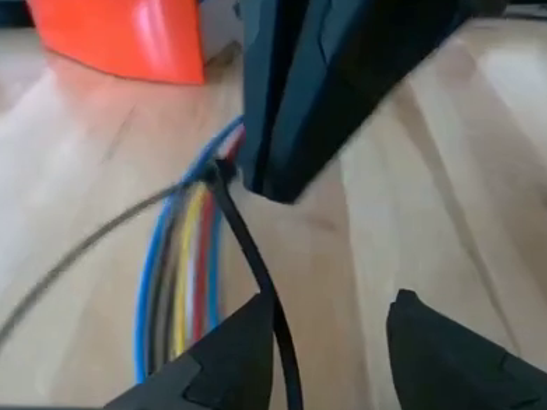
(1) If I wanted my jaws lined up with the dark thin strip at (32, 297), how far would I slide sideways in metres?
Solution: left: 0.093
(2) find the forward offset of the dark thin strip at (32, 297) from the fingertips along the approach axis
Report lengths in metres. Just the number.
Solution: 0.035
